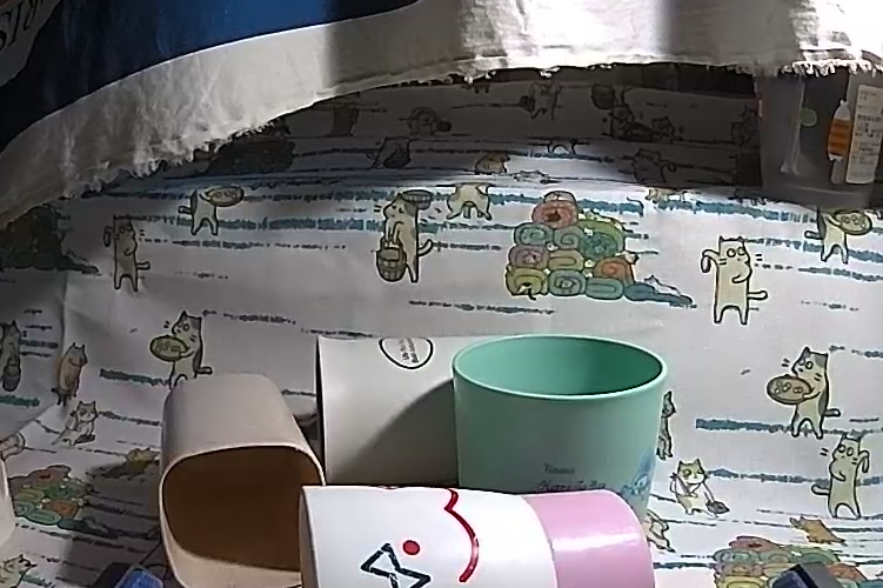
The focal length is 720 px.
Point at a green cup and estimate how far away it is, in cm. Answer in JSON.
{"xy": [552, 409], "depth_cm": 26.8}
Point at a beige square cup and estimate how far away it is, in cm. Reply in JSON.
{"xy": [245, 548], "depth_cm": 31.1}
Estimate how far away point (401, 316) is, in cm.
43.5
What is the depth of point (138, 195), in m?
0.445
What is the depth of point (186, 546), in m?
0.293
